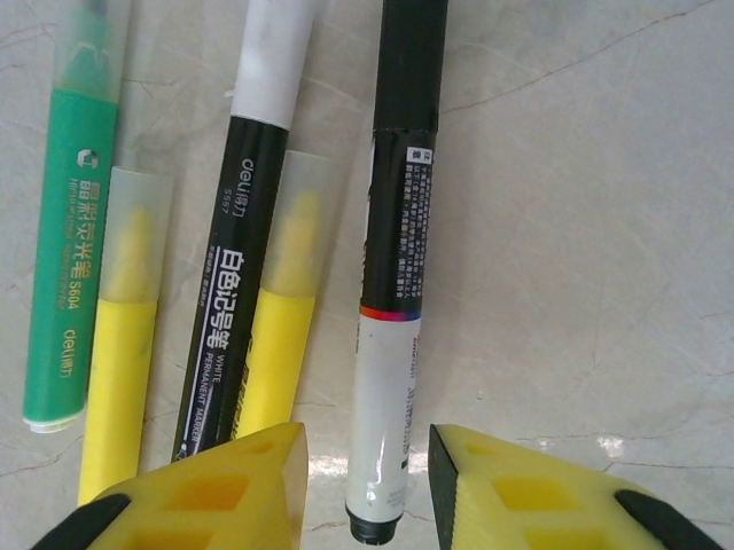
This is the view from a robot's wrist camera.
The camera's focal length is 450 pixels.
[INFO] greater camera distance (the point at (262,39), the point at (413,531)): the point at (413,531)
[INFO] camera-to-point at (512,313) distance: 11.9 centimetres
[INFO] the point at (139,21)–the point at (512,313) distance: 12.7 centimetres
